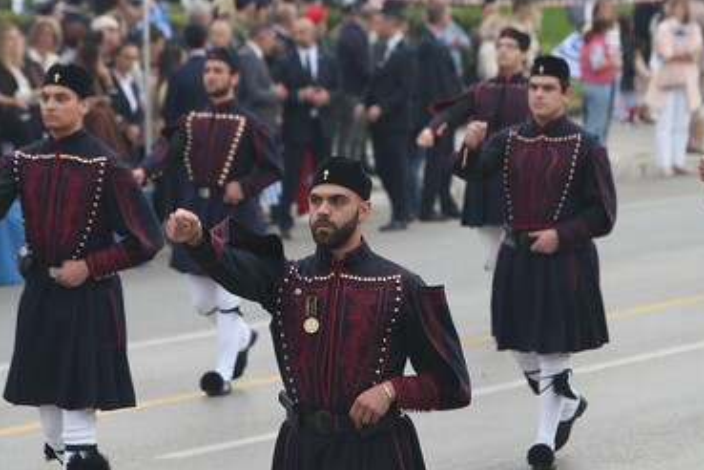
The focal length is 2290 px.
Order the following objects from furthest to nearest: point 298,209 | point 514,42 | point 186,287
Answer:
point 298,209
point 186,287
point 514,42

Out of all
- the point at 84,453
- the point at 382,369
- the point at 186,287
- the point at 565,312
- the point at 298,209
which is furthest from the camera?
the point at 298,209

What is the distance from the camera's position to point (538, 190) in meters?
11.6

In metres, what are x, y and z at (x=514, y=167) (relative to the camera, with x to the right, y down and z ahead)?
(0.83, -0.35, 11.74)

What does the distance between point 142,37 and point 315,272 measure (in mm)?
15011

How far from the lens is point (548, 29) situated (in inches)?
1690

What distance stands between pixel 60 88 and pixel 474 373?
4958 millimetres

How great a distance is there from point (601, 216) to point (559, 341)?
2.19 feet

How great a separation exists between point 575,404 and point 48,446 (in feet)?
9.92

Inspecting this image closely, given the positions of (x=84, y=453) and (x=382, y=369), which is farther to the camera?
(x=84, y=453)

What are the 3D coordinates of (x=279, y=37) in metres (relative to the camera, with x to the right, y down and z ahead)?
(-0.70, -1.91, 22.19)

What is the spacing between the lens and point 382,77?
2163 centimetres

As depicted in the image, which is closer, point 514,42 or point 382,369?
point 382,369

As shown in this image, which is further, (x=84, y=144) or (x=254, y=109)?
(x=254, y=109)

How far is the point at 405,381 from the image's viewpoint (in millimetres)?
7555

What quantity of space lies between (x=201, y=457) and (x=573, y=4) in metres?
20.3

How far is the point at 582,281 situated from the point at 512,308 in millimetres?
383

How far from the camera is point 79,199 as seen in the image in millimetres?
9914

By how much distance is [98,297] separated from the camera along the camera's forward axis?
9.96m

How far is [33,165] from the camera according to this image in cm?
1000

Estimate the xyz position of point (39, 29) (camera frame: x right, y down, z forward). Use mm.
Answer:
(-2763, -1811, 20220)

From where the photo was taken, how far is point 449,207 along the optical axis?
22170 millimetres

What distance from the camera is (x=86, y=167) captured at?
991cm
